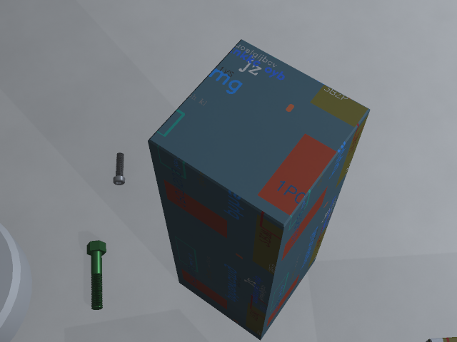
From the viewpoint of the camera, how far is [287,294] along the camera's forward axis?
40.2 centimetres

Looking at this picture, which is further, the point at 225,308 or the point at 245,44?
the point at 225,308

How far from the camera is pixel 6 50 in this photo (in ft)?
1.77

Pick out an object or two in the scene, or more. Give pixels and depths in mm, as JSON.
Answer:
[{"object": "box", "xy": [253, 181], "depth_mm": 251}]

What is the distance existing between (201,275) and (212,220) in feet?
0.33

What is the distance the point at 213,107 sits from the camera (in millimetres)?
270

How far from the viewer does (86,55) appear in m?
0.54

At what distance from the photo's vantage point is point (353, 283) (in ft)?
1.43

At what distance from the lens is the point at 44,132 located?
19.59 inches

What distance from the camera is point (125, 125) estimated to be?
501 mm

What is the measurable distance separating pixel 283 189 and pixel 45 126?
12.23 inches

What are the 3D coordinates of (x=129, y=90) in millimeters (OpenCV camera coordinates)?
(-86, -71, 519)

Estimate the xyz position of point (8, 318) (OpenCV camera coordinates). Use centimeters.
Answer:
(-14.6, 9.8, 39.4)

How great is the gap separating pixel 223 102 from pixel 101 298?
0.696 feet

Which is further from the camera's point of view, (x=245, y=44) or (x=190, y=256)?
(x=190, y=256)

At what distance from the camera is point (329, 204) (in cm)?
33.1

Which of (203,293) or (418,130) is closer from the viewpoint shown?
(203,293)
